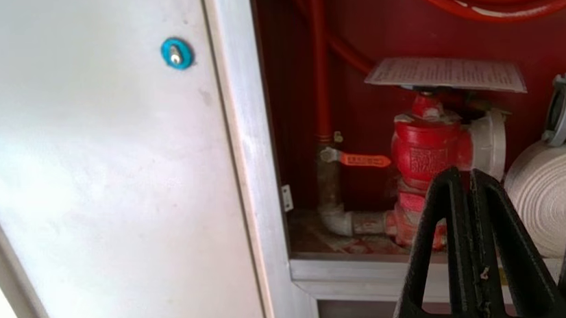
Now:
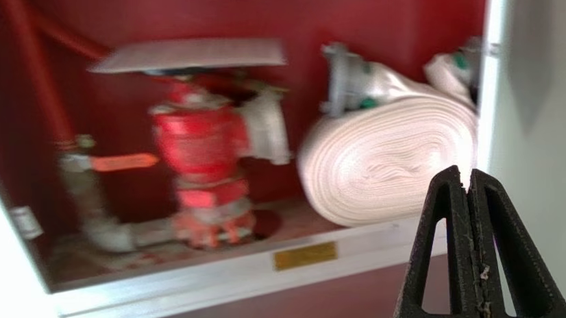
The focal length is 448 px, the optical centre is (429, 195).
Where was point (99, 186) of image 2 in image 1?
[337, 176]
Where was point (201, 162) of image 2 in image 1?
[425, 170]
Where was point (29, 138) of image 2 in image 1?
[299, 129]
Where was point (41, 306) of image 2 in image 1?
[281, 268]
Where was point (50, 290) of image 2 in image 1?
[289, 256]
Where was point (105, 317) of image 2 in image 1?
[322, 289]
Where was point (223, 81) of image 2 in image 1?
[456, 98]
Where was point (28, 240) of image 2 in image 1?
[284, 213]
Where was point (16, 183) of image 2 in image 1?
[284, 164]
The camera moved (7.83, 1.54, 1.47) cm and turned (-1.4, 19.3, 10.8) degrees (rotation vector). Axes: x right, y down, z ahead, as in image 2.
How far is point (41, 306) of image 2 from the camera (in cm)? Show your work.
Match in image 1: (281, 268)
Lens distortion: too large to triangulate
Estimated depth ≈ 55.7 cm
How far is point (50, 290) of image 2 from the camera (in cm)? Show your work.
Match in image 1: (289, 256)
Lens distortion: too large to triangulate
Estimated depth ≈ 55.7 cm
